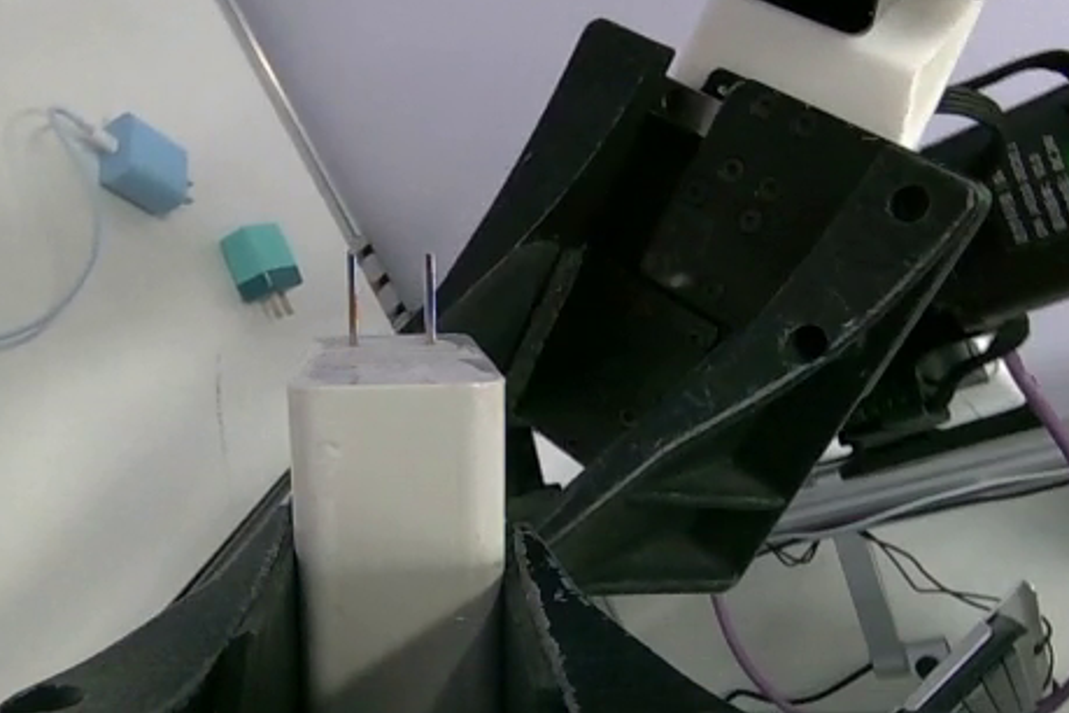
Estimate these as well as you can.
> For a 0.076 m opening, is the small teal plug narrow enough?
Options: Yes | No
Yes
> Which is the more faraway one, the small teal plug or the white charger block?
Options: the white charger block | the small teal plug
the small teal plug
